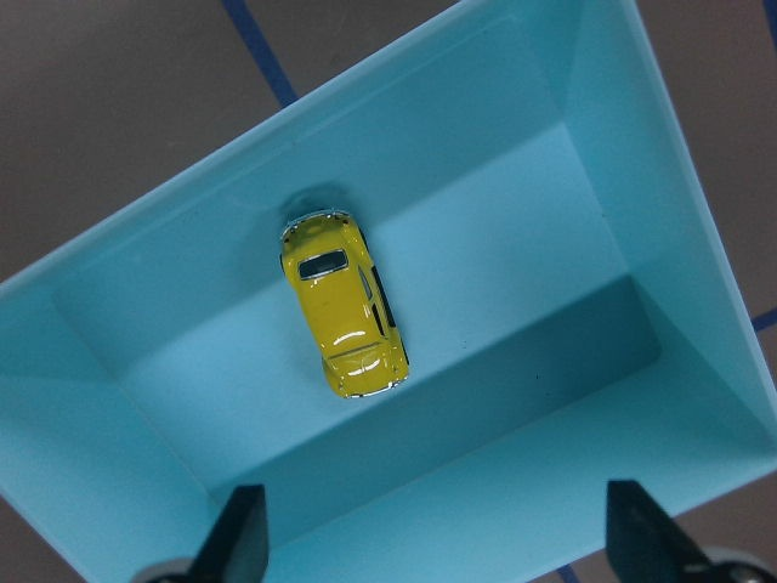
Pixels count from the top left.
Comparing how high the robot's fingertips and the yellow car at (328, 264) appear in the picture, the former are lower.
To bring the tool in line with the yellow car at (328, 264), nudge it left.
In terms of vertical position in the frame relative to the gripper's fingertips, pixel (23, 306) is further up.
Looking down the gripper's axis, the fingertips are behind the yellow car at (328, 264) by 12.4cm.
